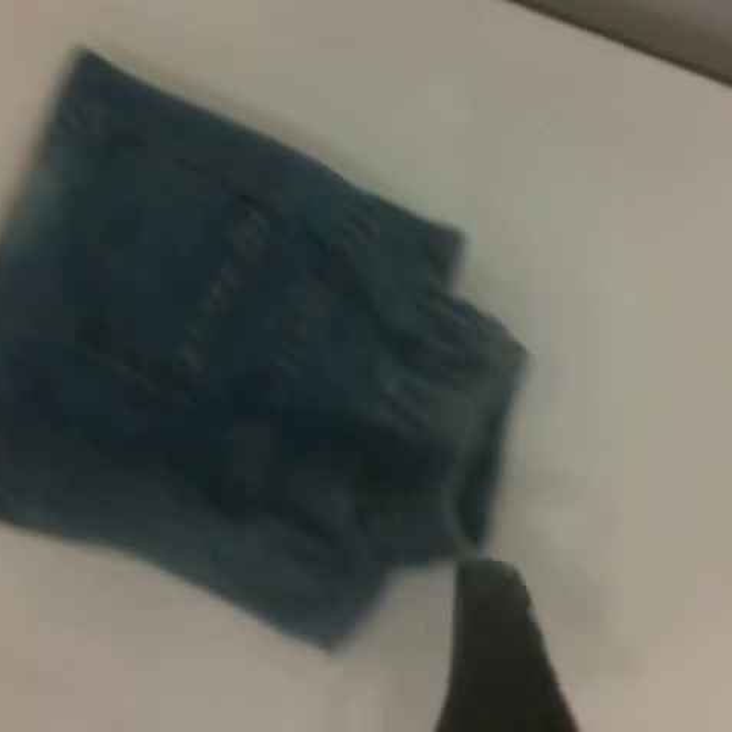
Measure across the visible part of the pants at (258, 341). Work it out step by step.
True size ~ 22.1 cm
Edge pixels: (166, 567), (329, 169)
Size in pixels = sqrt((329 - 166)**2 + (567 - 169)**2) = 430 px
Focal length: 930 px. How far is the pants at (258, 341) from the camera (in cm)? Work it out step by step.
Depth = focal length * true size / size in pixels = 930 * 22.1 / 430 = 47.8 cm
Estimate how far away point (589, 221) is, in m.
0.496
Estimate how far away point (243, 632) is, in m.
0.466
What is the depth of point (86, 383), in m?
0.464
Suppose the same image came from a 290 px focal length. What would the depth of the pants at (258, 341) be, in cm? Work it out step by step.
Depth = focal length * true size / size in pixels = 290 * 22.1 / 430 = 14.9 cm
